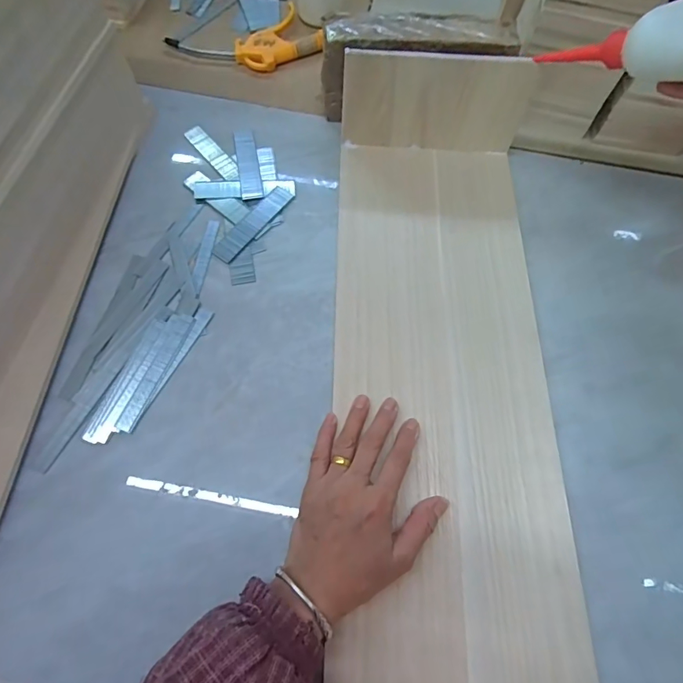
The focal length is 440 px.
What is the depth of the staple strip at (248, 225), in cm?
47.1
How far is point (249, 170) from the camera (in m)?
0.503
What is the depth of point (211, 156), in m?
0.503
